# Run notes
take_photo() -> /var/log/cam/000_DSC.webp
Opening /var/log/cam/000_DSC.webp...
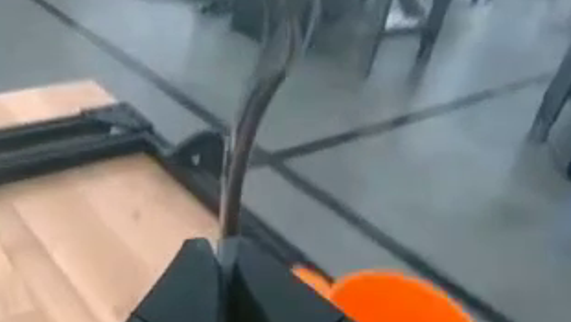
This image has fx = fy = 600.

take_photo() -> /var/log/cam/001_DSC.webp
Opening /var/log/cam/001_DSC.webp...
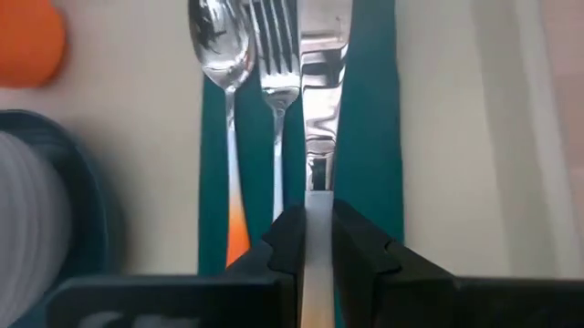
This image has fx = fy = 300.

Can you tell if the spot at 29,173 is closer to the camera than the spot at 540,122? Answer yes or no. no
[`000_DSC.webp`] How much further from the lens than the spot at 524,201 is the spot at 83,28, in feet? 2.2 ft
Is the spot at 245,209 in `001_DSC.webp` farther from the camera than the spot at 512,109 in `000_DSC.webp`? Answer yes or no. no
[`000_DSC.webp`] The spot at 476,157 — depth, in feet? 9.5 ft
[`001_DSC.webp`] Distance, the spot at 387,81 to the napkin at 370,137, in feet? 0.1 ft
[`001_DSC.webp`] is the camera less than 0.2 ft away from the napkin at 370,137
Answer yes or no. no
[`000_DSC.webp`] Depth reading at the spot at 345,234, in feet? 7.1 ft
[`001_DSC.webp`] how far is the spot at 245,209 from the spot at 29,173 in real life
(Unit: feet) 0.4 ft
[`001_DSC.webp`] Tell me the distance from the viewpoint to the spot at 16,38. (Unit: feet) 0.7 ft
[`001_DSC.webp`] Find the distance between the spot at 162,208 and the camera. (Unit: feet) 0.7 ft
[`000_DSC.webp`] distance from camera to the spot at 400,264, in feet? 6.8 ft
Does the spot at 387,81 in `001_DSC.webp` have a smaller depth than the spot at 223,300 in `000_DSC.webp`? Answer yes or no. no
